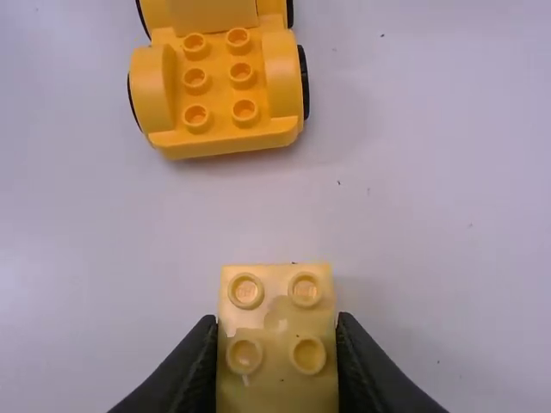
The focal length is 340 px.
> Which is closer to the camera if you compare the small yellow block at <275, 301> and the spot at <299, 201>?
small yellow block at <275, 301>
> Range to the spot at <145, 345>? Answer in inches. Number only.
4
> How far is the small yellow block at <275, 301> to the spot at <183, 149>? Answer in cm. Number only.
6
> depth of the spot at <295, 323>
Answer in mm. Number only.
89
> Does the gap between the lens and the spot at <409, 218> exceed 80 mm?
Yep.
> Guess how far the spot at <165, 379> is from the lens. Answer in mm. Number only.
61
